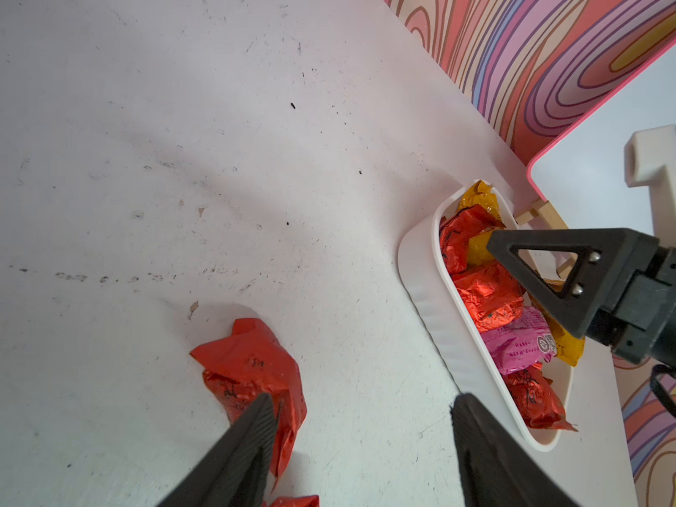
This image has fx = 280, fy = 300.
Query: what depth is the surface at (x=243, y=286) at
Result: Estimated at 0.209 metres.
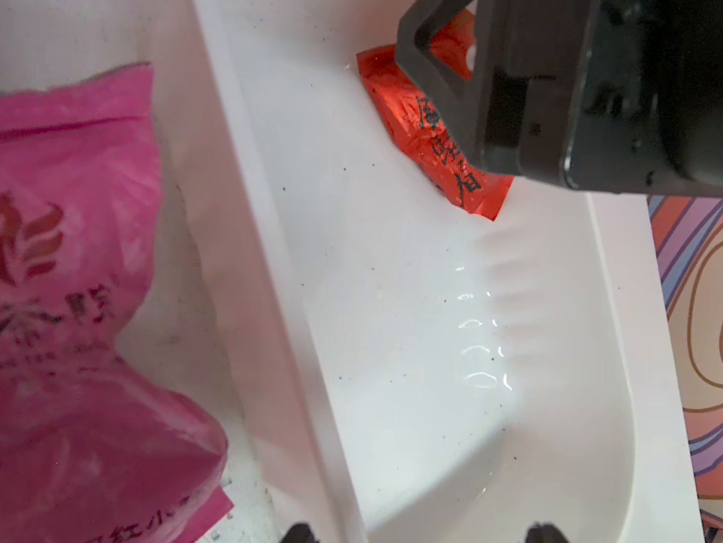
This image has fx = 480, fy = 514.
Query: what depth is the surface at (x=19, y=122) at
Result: Estimated at 0.131 metres.
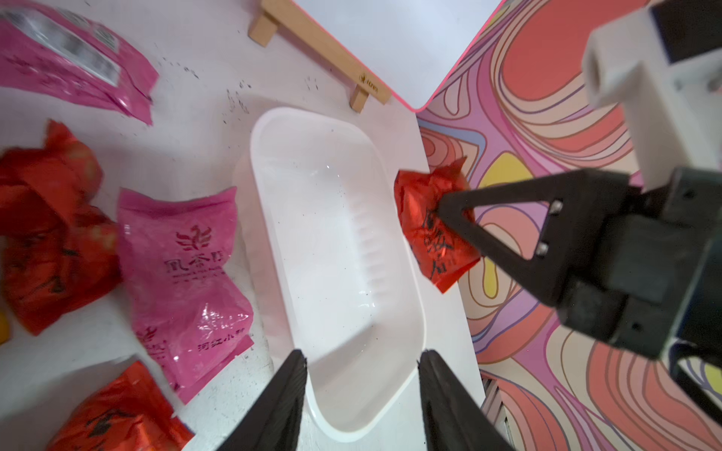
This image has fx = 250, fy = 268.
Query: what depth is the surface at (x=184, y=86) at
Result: Estimated at 0.213 metres.
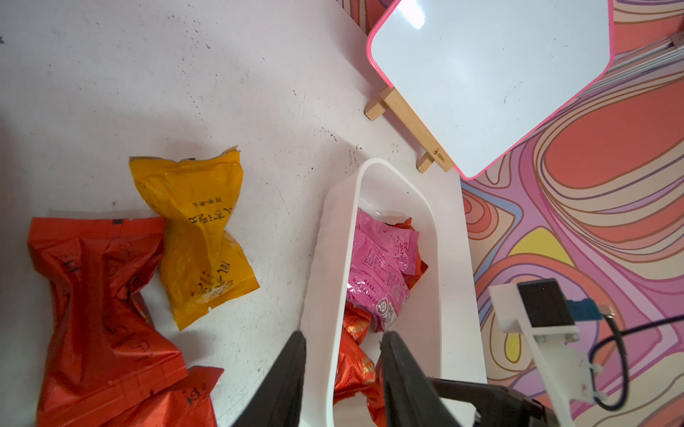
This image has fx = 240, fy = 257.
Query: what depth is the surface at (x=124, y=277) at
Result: Estimated at 0.130 metres.
